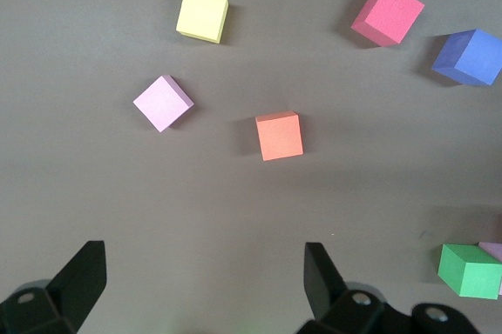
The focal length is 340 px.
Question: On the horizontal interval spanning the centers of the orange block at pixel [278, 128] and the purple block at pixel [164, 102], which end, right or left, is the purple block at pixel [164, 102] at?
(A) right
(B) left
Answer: (B) left

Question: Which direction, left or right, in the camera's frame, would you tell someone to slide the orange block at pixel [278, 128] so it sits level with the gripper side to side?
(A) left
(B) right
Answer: (A) left

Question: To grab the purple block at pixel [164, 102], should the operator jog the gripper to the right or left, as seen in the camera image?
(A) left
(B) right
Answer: (A) left

